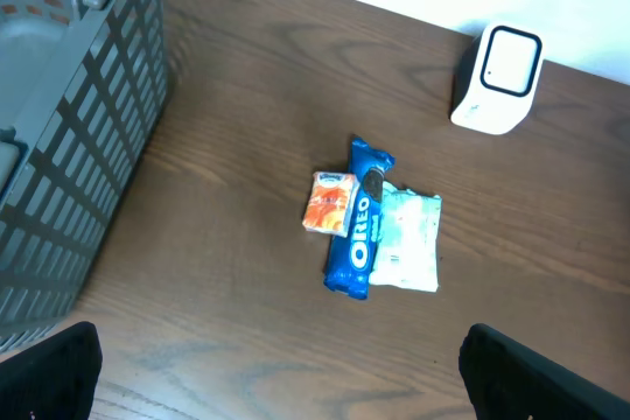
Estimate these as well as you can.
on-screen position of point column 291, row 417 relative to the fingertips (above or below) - below
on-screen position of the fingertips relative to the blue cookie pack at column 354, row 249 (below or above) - below
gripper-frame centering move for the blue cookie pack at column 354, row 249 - right: 88 mm / down: 161 mm
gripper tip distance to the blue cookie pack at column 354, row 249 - 355 mm
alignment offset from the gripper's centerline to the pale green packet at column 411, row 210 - right: 160 mm / down: 128 mm
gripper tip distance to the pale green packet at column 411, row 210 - 394 mm
